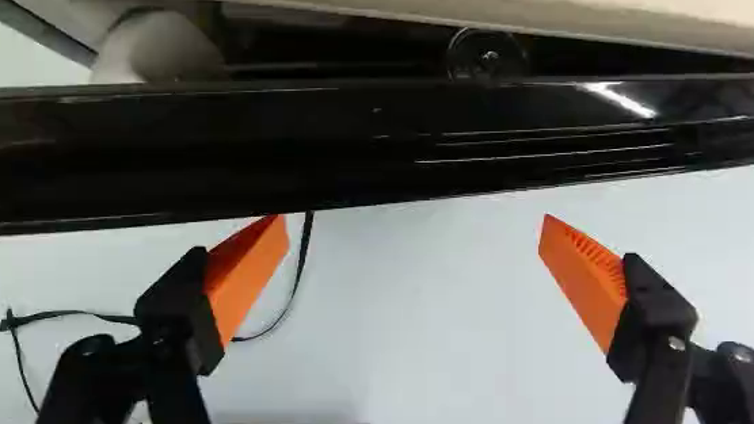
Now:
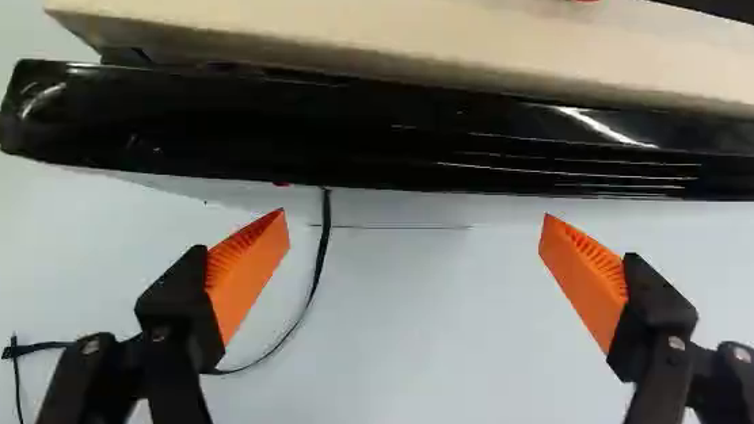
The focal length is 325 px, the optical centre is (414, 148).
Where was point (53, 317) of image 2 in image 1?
[45, 289]
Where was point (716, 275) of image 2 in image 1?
[703, 224]
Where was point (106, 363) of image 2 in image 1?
on the gripper
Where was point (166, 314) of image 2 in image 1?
on the gripper
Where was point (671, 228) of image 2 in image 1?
[661, 179]
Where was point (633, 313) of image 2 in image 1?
on the gripper
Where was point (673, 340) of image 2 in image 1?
on the gripper
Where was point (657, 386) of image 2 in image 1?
on the gripper
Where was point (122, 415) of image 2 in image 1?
on the gripper
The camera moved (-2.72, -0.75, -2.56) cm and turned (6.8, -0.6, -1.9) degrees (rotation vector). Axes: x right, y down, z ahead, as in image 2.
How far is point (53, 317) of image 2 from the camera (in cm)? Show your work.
Match in image 1: (45, 289)
Lens distortion: too large to triangulate
Estimated depth ≈ 68.5 cm
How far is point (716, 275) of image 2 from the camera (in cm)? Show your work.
Match in image 1: (703, 224)
Lens distortion: small
Without the rotation = (703, 224) rotated by (-6.8, 0.6, 1.9) degrees = (717, 277)
Shift in y = 277 - 275 = 2 px, too small to triangulate
Estimated depth ≈ 107.7 cm
